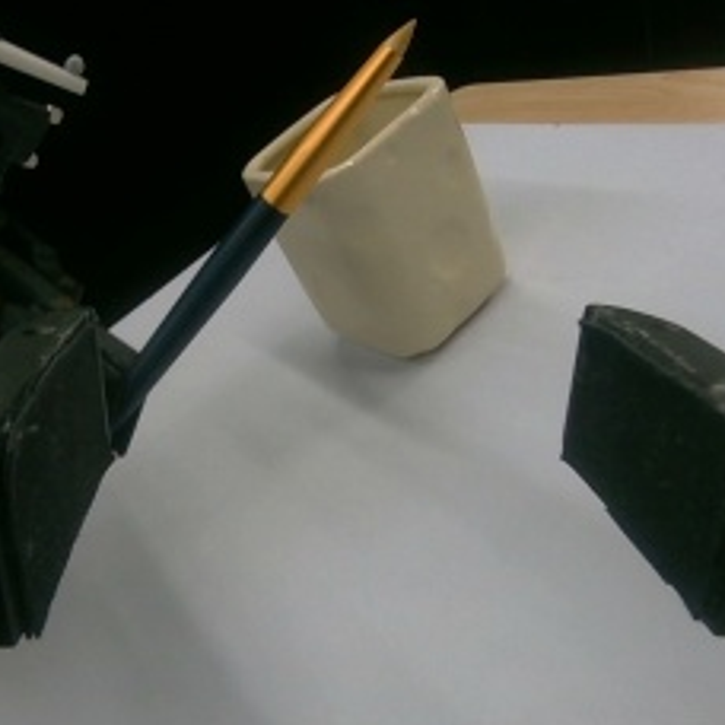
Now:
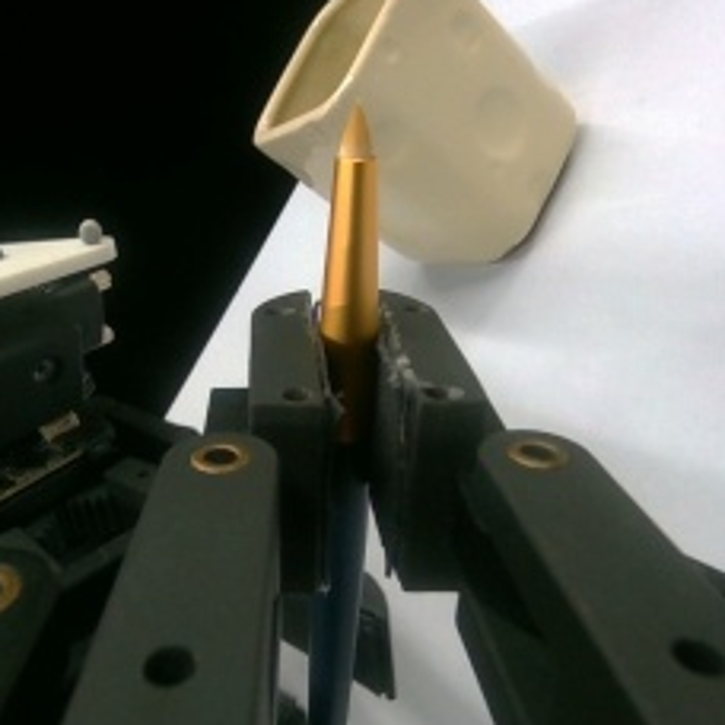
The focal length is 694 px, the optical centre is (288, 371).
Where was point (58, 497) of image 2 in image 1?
moved
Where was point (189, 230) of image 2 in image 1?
[113, 223]
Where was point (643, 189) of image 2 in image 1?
[538, 346]
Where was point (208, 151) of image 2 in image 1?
[160, 159]
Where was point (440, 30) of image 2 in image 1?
[433, 156]
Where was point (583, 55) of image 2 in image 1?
[524, 223]
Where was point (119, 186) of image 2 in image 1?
[63, 154]
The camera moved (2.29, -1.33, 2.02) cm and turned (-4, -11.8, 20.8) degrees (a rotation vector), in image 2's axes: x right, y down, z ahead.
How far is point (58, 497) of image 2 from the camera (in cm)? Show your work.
In image 1: it moved, so can't triangulate
Depth by eye ~ 17.6 cm
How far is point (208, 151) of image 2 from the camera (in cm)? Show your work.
In image 1: (160, 159)
Lens distortion: small
Without the rotation = (160, 159) rotated by (4, 11.8, -20.8) degrees = (225, 146)
Parallax in x = 225 - 208 = 17 px
Pixels from centre = 225 - 288 = -63 px
Depth = (focal length * move right - pixels from centre * move ahead) / parallax = (694 * 2.29 - (-63) * 2.02) / 17 = (1589.26 - (-127.26)) / 17 = 1716.52 / 17 = 101.0 cm
